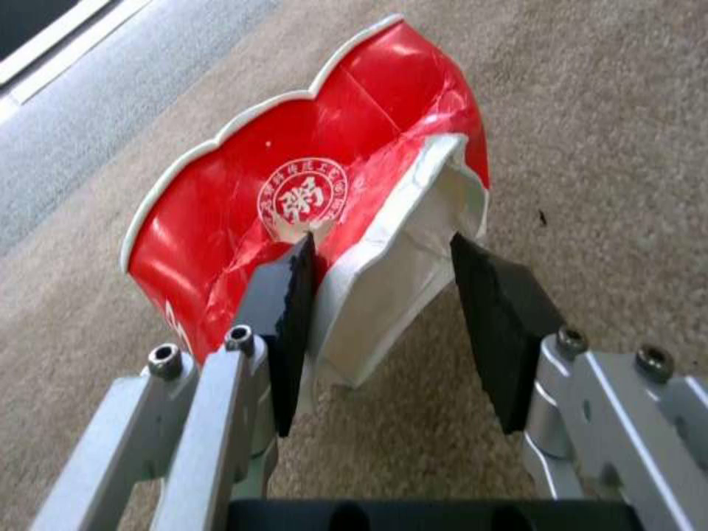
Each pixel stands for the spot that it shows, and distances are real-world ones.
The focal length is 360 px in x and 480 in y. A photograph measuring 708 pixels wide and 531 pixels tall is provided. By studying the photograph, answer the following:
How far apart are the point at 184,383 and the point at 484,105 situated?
0.217m

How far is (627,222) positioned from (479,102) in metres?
0.114

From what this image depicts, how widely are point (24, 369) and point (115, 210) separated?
161 millimetres

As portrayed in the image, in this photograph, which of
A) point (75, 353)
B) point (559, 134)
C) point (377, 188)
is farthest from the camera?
point (75, 353)

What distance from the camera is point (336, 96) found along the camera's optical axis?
0.166 meters

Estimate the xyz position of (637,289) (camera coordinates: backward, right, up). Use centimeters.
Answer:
(-13.3, 10.6, -0.7)

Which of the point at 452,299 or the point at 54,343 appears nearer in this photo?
the point at 452,299

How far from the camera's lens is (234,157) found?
0.174 m

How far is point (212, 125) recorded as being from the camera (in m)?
0.440

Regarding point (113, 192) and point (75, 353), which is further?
point (113, 192)

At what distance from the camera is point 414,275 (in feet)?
0.480

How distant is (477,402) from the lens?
13.7 centimetres

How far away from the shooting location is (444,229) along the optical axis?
0.144 meters

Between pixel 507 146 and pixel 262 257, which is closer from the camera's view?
pixel 262 257

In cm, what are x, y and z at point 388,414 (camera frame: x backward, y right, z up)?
(-14.9, 1.4, -4.7)

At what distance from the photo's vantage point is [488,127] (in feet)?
0.717

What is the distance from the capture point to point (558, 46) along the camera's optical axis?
23.1 cm

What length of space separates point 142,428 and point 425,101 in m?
0.131

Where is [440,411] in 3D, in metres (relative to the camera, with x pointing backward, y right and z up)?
(-0.141, 0.034, -0.043)

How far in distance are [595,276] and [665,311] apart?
23 millimetres

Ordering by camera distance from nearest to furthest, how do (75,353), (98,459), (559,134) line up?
(98,459), (559,134), (75,353)

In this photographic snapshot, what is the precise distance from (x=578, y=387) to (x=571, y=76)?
0.190 meters

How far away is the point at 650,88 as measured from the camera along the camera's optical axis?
0.180 m
